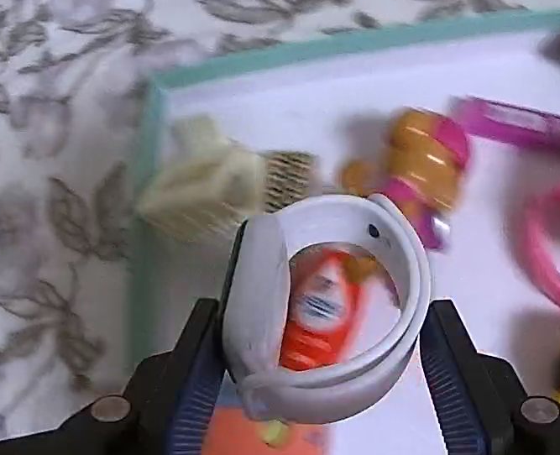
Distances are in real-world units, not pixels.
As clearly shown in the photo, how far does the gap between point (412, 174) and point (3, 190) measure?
24.6 cm

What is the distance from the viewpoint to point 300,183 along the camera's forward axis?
0.226 m

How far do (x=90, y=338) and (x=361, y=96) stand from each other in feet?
0.604

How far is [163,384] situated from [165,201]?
13.9cm

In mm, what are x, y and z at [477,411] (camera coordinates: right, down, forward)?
(32, 32, 78)

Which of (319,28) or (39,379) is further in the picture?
(319,28)

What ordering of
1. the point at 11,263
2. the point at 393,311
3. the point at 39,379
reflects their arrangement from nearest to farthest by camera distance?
the point at 393,311 < the point at 39,379 < the point at 11,263

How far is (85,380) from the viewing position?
0.236 m

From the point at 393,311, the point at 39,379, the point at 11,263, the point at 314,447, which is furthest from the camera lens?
the point at 11,263

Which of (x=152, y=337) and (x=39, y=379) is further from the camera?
(x=39, y=379)

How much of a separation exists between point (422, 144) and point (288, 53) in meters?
0.090

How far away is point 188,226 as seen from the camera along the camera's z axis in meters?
0.228

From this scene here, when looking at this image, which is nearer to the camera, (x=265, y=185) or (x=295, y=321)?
(x=295, y=321)

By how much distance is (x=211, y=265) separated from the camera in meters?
0.240

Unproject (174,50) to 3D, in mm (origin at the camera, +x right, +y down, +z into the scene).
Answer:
(-64, -103, 290)

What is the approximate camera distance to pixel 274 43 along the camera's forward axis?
10.80 inches

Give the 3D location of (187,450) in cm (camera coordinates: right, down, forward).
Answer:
(-1.7, 4.0, 8.6)

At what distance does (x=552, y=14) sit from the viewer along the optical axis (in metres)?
0.215

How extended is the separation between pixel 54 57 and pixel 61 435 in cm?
31.6

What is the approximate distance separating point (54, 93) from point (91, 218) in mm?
102

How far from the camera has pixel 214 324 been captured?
0.109 metres

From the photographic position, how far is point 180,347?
0.333 ft

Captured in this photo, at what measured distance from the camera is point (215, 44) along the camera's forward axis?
0.934 feet
